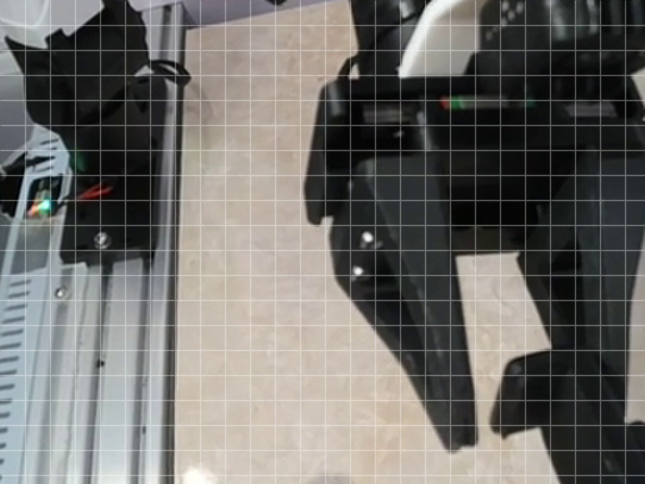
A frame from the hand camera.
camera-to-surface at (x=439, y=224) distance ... 22 cm.
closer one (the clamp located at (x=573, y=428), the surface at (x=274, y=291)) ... The clamp located at (x=573, y=428).
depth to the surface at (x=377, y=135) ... 23 cm.
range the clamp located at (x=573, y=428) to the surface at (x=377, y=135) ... 10 cm.
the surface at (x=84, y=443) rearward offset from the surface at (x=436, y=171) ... 26 cm.
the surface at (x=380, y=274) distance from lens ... 25 cm.
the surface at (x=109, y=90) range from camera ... 53 cm.
